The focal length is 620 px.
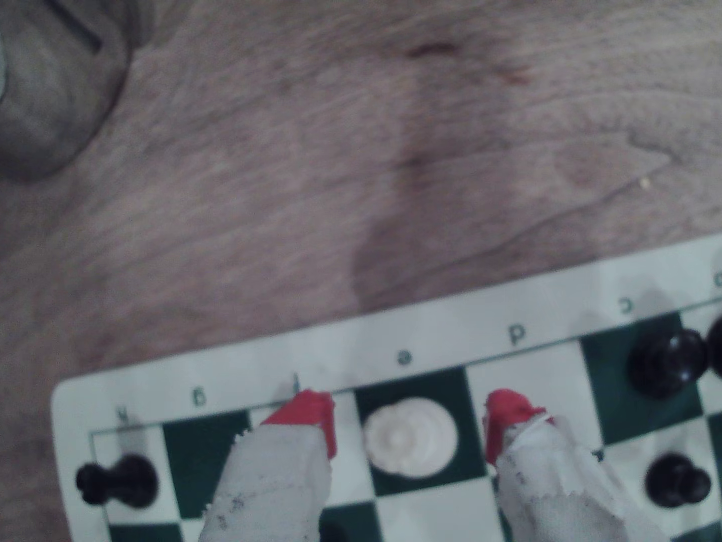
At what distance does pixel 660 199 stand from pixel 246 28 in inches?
7.35

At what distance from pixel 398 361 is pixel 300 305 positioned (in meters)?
0.039

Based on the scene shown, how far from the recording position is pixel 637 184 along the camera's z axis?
0.199 meters

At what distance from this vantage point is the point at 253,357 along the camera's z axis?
0.211 metres

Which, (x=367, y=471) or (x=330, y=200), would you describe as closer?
(x=367, y=471)

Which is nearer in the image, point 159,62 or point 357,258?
point 357,258

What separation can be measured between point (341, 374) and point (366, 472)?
0.034m

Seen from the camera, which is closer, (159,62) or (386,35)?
(386,35)

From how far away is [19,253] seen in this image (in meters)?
0.250

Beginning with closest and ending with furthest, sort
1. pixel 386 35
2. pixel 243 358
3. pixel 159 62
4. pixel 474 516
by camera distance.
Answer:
pixel 474 516, pixel 243 358, pixel 386 35, pixel 159 62

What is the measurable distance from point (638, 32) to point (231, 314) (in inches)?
7.65

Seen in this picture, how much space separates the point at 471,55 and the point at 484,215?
6.7cm

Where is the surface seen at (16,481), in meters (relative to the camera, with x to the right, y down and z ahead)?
(-0.165, 0.095, 0.221)

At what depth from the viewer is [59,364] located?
0.753ft

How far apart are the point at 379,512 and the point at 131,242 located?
0.467 ft

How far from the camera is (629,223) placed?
196 millimetres

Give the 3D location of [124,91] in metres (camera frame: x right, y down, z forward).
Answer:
(-0.115, -0.085, 0.260)

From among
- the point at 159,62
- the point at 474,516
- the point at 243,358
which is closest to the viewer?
the point at 474,516

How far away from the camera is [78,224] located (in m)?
0.245

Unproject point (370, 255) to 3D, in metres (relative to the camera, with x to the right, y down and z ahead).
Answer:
(0.003, -0.005, 0.212)

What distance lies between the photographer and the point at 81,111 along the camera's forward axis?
24.1 cm

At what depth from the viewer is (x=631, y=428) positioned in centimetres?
17.8

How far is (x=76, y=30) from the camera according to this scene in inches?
8.57
